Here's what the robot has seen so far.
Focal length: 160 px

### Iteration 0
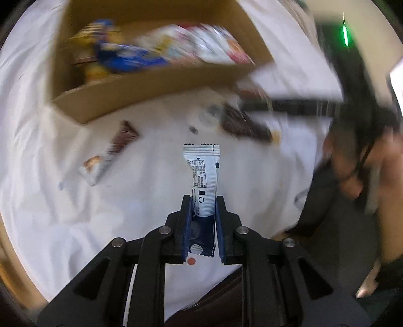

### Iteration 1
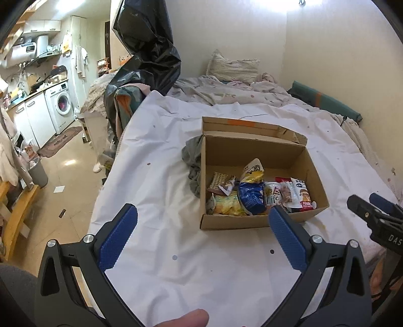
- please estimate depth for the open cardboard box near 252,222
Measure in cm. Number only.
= 26.1
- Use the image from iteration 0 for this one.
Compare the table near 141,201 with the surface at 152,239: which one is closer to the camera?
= surface at 152,239
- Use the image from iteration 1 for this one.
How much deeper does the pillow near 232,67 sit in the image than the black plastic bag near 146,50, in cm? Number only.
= 57.6
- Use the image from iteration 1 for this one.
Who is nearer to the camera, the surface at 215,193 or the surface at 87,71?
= surface at 215,193
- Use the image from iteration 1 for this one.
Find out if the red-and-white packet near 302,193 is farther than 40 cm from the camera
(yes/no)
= no
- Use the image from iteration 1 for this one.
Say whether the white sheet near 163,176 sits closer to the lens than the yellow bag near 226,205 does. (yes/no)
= no
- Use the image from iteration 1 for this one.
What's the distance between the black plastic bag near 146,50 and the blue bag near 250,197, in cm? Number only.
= 109.6
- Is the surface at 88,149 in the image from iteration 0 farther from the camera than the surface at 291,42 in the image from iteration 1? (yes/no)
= no
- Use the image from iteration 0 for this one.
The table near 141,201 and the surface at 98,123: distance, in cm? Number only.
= 11.4
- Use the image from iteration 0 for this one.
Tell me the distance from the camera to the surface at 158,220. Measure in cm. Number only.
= 16.6
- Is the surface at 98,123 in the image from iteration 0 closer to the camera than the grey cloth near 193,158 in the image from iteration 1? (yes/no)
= yes
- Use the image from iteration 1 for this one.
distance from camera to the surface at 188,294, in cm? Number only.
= 19.0
